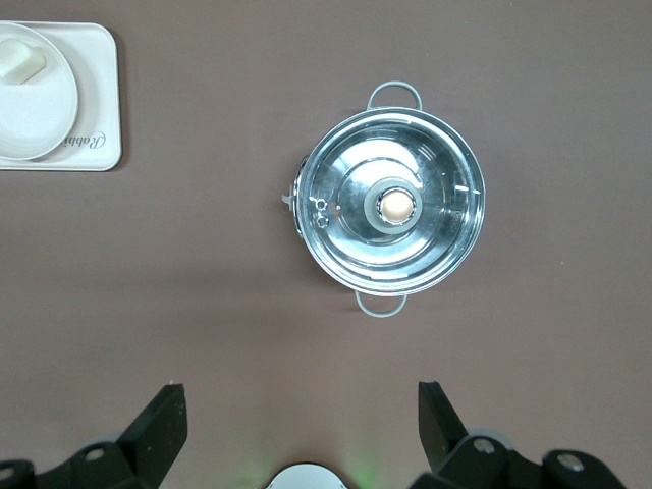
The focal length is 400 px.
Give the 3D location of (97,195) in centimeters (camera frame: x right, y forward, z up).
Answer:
(-37.4, 63.3, 8.3)

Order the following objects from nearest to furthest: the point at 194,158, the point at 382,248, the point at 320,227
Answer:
the point at 320,227 → the point at 382,248 → the point at 194,158

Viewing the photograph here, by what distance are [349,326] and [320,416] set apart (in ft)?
0.554

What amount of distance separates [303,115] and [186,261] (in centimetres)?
30.1

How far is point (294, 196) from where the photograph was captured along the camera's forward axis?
1.784ft

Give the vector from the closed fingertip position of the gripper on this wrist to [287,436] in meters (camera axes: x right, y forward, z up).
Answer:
(-0.060, 0.522, -0.273)

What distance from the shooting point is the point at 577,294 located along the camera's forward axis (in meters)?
0.651

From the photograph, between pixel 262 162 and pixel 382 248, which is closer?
pixel 382 248

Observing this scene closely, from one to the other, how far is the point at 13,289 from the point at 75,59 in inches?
15.34

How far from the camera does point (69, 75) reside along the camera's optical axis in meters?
0.604

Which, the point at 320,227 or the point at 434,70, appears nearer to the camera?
the point at 320,227

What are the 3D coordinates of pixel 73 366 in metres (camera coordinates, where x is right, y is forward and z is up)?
(-0.437, 0.671, -0.206)

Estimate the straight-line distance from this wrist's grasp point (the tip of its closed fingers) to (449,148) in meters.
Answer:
0.426

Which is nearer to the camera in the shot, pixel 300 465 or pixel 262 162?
pixel 262 162

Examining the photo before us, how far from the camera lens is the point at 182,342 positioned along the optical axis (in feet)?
2.181

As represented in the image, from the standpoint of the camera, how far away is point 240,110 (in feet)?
2.022

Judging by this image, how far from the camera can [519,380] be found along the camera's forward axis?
2.201 feet

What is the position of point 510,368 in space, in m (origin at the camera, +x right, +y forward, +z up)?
(0.311, 0.668, -0.208)

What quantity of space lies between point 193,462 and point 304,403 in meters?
0.227

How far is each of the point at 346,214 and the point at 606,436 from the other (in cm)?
60.5

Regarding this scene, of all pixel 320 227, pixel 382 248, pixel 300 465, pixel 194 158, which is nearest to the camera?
pixel 320 227

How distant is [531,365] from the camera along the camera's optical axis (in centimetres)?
66.7

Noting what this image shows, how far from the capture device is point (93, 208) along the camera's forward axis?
636 millimetres

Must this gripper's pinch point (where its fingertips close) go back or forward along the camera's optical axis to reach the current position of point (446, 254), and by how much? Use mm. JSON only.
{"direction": "forward", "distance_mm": 365}

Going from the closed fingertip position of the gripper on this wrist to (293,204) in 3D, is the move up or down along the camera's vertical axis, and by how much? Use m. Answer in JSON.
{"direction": "up", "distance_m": 0.117}

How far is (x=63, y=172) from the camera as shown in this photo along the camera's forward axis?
629 mm

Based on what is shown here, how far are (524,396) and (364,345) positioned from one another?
29.2 centimetres
